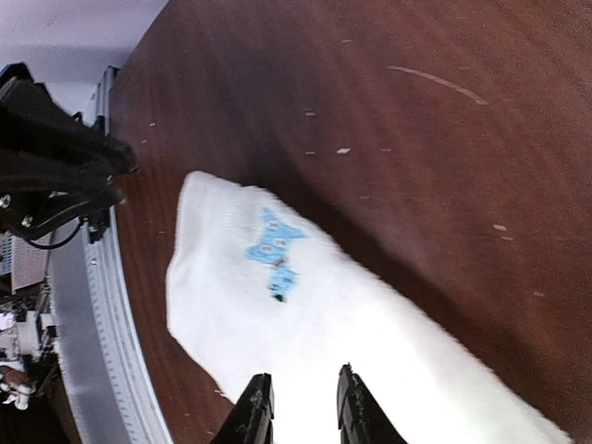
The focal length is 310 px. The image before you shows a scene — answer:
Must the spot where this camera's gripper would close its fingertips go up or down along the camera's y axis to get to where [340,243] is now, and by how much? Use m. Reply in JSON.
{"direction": "up", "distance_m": 0.042}

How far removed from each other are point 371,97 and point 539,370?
0.516 feet

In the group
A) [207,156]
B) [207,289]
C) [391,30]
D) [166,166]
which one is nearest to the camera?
[391,30]

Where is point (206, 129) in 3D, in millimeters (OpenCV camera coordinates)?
(-75, -73, 237)

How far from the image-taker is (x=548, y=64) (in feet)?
0.333

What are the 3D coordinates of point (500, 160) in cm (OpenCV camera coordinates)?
(8.8, -2.6, 11.7)

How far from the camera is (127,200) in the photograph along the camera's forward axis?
31.9cm

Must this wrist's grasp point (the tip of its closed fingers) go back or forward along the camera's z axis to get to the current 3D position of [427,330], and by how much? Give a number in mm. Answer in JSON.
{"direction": "forward", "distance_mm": 28}

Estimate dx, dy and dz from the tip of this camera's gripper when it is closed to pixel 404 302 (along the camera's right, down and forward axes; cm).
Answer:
(4.3, -1.9, 3.6)

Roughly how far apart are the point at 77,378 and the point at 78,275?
0.797ft

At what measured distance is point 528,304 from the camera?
0.345 ft

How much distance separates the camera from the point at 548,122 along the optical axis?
0.338 ft

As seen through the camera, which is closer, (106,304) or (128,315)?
(128,315)

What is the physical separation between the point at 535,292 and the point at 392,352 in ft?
0.223

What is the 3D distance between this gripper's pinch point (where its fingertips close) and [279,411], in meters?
0.095

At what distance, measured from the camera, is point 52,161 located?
0.104 meters

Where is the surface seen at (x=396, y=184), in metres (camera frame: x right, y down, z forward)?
(0.046, -0.017, 0.146)

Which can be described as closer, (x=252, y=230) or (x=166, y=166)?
(x=252, y=230)

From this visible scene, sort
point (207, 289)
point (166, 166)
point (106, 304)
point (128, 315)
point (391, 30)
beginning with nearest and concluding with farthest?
point (391, 30)
point (207, 289)
point (166, 166)
point (128, 315)
point (106, 304)

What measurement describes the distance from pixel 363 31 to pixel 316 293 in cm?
15.0

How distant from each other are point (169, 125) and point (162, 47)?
5.11 inches

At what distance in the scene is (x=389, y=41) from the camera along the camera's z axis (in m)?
0.150

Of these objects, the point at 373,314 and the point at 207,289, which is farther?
the point at 207,289

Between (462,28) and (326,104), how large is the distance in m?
0.090

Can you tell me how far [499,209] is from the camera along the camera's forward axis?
4.59 inches

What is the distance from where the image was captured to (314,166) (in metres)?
0.174

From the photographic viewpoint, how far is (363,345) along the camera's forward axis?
135 millimetres
